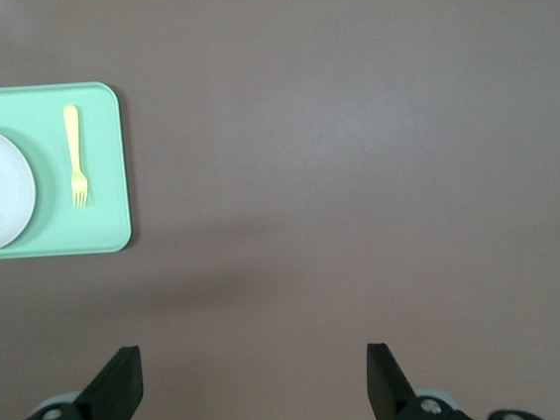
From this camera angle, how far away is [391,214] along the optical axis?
611 millimetres

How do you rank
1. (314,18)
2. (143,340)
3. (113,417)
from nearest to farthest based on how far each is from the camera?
(113,417)
(314,18)
(143,340)

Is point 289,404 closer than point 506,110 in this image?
No

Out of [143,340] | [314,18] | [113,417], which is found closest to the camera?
[113,417]

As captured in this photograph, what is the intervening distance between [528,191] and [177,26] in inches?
23.87

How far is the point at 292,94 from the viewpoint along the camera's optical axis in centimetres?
59.2

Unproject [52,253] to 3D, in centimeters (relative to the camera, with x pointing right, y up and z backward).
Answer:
(-37.3, -7.0, -62.2)

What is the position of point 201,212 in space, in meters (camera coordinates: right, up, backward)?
(-0.125, -0.004, -0.614)

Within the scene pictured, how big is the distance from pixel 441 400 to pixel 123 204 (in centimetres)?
59.0

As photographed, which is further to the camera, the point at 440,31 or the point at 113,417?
the point at 440,31

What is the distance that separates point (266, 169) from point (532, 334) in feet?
1.701

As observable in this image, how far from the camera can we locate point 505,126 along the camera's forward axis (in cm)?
59.4

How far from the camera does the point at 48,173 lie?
607 millimetres

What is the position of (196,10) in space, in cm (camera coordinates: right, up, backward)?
(-12.6, 30.3, -57.9)

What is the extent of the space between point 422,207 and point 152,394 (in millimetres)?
549

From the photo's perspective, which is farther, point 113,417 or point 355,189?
point 355,189

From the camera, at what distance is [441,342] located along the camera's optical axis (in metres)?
0.634

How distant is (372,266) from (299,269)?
4.62 inches

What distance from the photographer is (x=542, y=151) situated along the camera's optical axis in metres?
0.597

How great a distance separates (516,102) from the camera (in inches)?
23.21

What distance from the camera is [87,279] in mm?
628

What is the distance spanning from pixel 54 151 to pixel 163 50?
23.5cm

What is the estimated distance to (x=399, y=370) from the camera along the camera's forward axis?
4.93 inches
